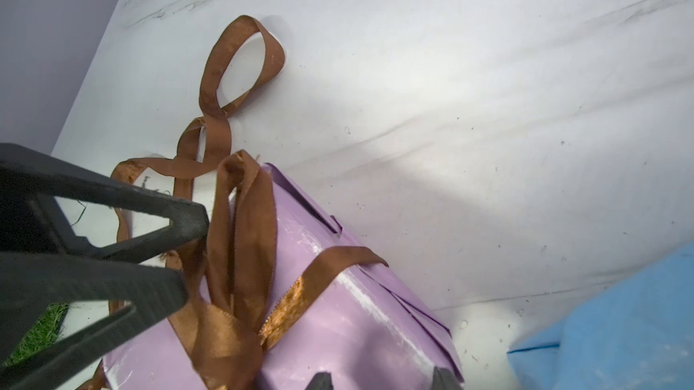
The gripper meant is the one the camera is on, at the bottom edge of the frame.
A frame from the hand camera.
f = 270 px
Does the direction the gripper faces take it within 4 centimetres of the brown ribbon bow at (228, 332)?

No

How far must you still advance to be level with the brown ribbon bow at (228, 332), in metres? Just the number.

0.020

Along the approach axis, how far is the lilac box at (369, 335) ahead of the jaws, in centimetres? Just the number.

1.5

